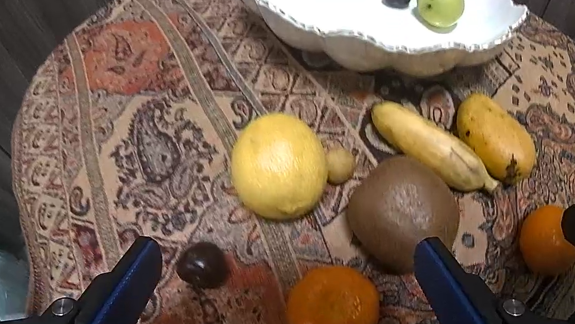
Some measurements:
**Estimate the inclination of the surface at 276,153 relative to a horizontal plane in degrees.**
About 8 deg

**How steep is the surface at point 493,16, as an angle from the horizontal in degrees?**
About 58 deg

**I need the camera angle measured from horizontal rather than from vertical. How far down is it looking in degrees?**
About 59 deg

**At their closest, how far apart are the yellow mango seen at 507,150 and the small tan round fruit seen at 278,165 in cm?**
About 10 cm

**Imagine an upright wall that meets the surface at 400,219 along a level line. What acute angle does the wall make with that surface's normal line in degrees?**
About 24 deg

